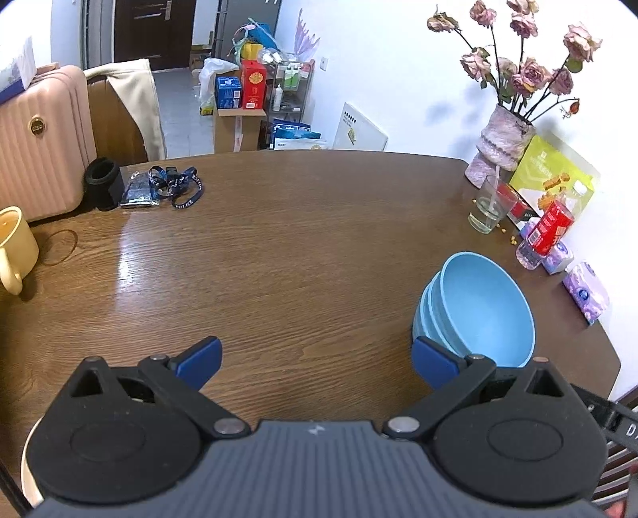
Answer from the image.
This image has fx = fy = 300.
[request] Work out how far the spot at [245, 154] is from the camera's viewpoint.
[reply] About 22.4 in
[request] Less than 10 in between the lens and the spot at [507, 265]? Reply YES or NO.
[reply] NO
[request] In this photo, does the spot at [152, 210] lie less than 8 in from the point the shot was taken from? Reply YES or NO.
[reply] NO
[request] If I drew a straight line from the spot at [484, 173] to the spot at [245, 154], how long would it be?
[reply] About 23.9 in
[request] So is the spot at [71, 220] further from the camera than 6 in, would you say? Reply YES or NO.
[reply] YES
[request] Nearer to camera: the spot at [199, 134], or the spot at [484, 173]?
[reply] The spot at [484, 173]
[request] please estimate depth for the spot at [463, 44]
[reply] About 27.7 in
